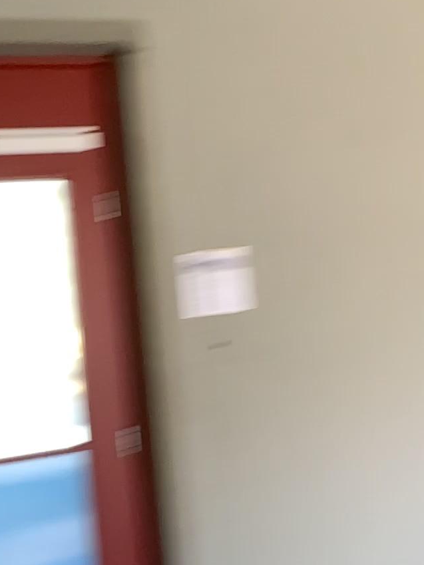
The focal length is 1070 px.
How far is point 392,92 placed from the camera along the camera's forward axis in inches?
152

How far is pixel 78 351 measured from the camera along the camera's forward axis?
3.43 m

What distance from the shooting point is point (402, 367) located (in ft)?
12.6

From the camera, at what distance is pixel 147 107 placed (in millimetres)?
3483

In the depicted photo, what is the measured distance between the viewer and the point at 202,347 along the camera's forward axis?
353 cm

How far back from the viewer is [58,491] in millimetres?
3382

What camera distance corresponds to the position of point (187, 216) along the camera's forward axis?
353cm

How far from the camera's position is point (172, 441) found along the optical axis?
3471mm

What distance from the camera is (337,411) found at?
3.72 m
